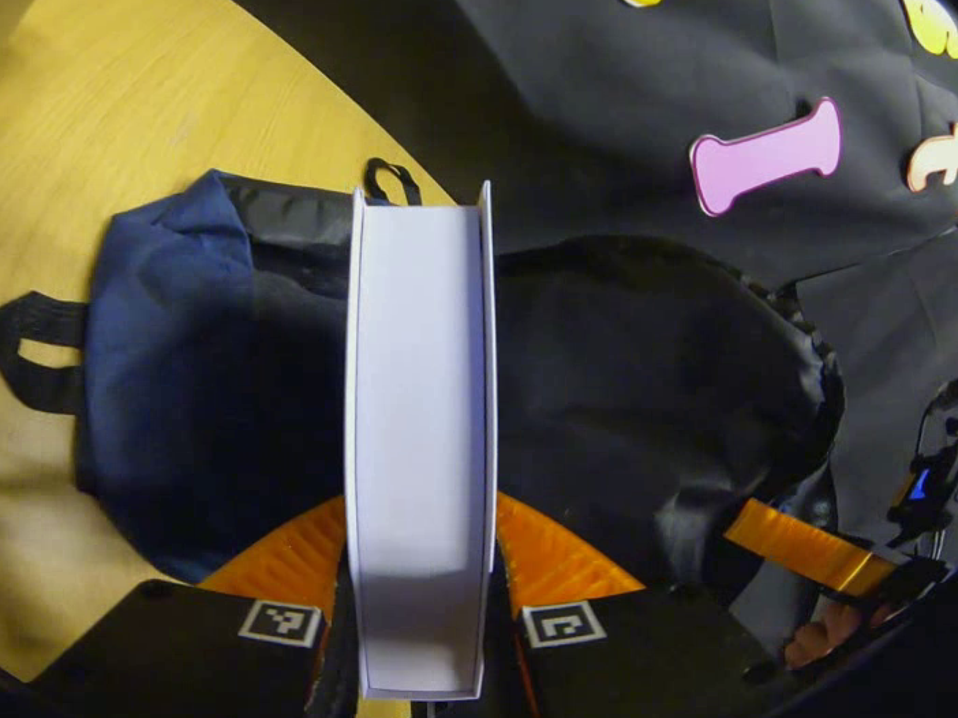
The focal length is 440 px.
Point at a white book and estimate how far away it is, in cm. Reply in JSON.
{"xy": [421, 419], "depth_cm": 10.1}
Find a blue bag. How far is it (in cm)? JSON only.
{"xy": [175, 365], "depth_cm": 19.7}
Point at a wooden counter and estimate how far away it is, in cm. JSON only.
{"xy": [107, 93], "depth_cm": 19.1}
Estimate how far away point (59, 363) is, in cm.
16.0
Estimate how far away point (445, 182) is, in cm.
58.8
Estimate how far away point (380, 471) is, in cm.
9.8
